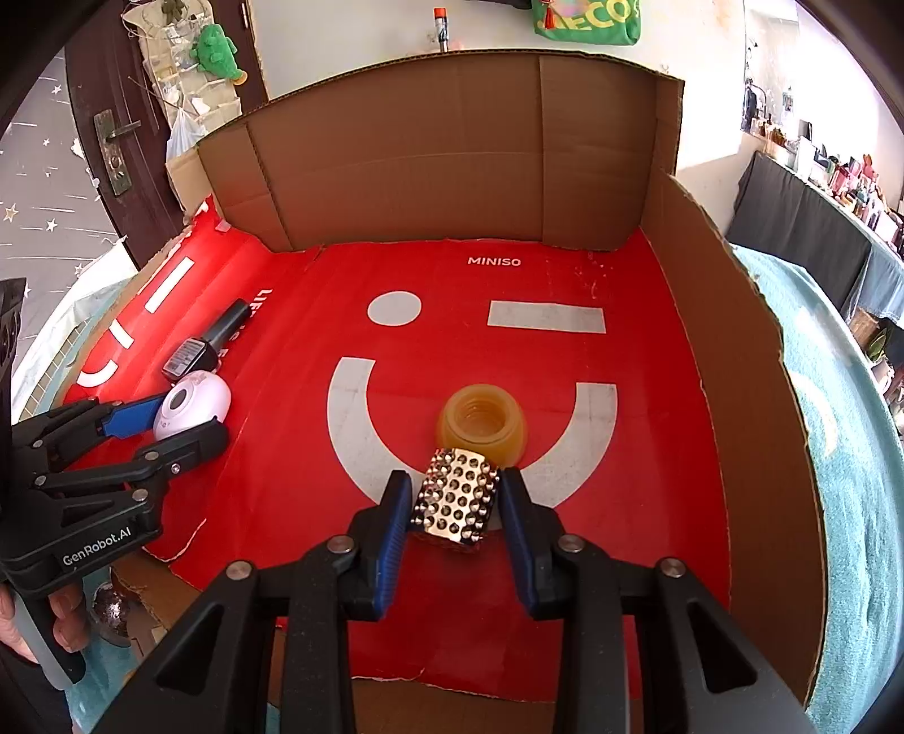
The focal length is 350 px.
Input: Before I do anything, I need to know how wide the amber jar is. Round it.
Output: 3 centimetres
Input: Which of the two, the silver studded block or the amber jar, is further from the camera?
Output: The amber jar
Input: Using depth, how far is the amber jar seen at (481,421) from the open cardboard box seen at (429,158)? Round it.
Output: 17 centimetres
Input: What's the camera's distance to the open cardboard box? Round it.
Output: 19 centimetres
